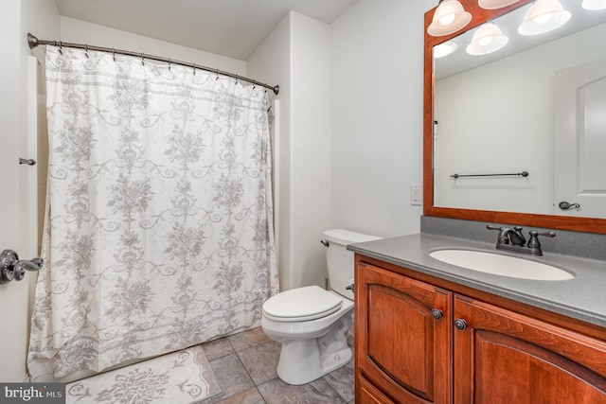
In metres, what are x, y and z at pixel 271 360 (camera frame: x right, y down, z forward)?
(-0.20, 1.01, 1.71)

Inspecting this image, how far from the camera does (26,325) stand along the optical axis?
1.41m

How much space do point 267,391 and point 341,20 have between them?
8.30ft

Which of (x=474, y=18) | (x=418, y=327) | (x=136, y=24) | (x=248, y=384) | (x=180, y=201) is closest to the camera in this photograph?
(x=418, y=327)

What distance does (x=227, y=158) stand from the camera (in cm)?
195

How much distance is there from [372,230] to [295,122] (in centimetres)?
98

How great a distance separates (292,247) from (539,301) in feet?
5.14

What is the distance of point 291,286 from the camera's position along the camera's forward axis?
2.05 meters

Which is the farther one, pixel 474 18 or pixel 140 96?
pixel 140 96

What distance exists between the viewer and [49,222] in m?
1.47

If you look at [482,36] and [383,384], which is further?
[482,36]

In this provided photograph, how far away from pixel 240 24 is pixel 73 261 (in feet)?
6.63

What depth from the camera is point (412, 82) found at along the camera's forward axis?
60.1 inches

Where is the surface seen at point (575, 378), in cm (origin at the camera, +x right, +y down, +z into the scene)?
(58, 38, 57)

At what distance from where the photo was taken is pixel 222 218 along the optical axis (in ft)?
6.36

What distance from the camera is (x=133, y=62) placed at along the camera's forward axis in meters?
1.66

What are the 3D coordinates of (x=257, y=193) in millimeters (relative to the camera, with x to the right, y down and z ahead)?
(-357, -66, 2076)

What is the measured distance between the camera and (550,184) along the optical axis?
104cm

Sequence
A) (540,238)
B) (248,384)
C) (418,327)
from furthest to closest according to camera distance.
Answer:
(248,384) → (540,238) → (418,327)

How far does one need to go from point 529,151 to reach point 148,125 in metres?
2.02

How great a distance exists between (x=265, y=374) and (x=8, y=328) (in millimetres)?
1186

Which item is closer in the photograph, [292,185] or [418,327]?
[418,327]

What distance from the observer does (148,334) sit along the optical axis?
1.71 m
